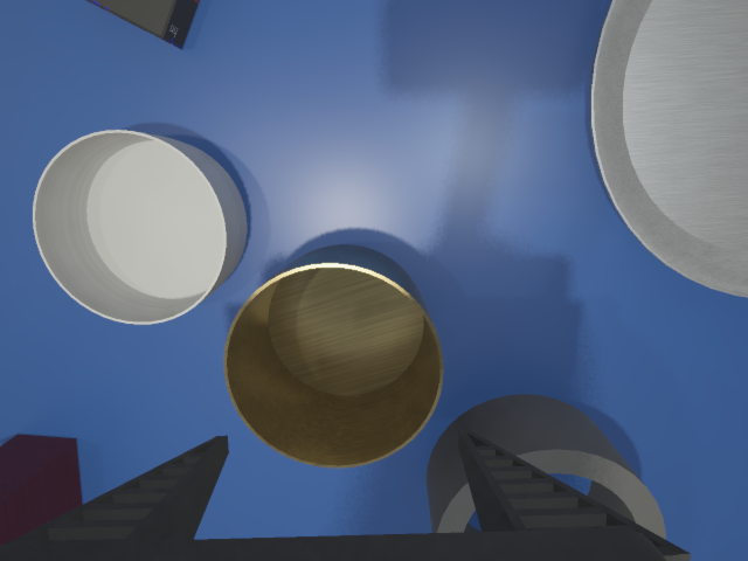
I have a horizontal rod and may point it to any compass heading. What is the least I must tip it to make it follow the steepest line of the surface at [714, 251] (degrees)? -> 16
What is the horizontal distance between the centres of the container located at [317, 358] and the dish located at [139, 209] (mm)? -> 97
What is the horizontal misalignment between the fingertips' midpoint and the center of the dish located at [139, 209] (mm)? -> 110
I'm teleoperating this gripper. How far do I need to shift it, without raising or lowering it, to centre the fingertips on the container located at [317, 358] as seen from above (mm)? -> 16
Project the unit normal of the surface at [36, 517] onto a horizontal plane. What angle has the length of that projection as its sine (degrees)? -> 90
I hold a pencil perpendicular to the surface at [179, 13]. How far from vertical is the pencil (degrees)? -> 90
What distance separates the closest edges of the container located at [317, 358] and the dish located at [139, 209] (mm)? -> 17
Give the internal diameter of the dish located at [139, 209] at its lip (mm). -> 76
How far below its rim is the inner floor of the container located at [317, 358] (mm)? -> 55
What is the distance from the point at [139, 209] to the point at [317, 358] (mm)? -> 109
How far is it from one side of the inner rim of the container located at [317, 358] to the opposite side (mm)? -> 80
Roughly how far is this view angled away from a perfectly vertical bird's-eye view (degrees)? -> 14
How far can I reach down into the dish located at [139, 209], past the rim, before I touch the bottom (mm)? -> 32
